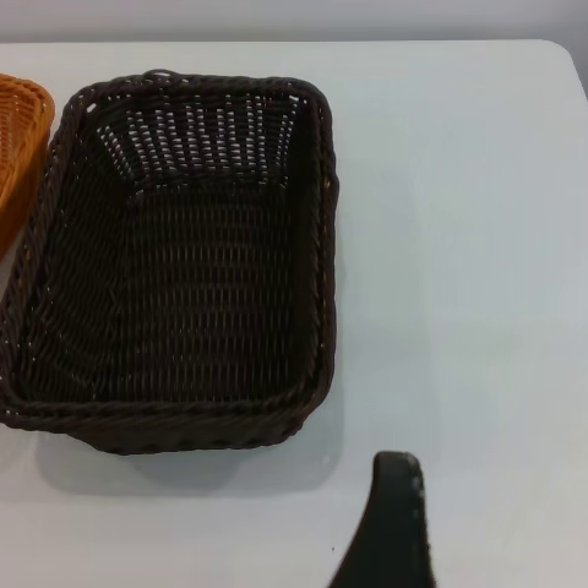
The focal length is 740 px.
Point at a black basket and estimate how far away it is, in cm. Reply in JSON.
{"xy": [158, 415], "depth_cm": 41.7}
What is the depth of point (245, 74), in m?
0.70
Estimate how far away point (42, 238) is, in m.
0.49
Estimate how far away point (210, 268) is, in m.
0.58
